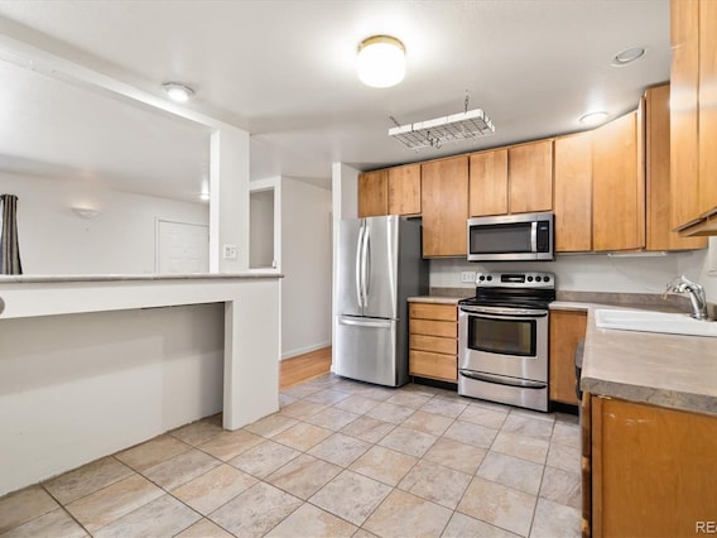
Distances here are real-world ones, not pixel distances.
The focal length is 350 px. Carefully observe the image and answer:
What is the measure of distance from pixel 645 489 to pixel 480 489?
1216 mm

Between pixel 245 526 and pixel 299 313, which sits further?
pixel 299 313

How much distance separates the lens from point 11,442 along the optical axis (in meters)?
1.84

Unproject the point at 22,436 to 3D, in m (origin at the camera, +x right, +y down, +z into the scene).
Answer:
(-1.73, 0.86, 1.87)

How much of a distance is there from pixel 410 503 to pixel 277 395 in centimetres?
145

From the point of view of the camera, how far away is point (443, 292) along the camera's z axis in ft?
12.5

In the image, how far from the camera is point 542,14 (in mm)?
1596

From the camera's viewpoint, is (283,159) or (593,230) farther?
(283,159)

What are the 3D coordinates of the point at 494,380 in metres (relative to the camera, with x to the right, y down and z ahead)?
(1.17, 0.95, 2.91)

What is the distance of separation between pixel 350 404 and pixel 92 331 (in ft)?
6.21

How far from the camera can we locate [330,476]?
6.28 ft

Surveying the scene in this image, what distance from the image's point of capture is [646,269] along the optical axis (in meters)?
2.78

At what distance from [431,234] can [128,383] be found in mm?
2770

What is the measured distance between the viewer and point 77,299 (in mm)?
1792

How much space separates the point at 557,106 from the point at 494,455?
2.46 meters

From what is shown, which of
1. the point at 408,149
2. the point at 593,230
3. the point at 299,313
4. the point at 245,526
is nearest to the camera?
the point at 245,526

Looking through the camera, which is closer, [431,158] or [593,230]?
[593,230]

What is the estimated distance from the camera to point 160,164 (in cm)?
416

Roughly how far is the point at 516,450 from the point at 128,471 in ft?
7.51

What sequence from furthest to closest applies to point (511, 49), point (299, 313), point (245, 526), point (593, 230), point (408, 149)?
point (299, 313) → point (408, 149) → point (593, 230) → point (511, 49) → point (245, 526)

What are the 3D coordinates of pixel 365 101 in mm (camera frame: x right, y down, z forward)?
(57, -1203, 2492)

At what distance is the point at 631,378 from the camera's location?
31.8 inches

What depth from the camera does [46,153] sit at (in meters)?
3.76
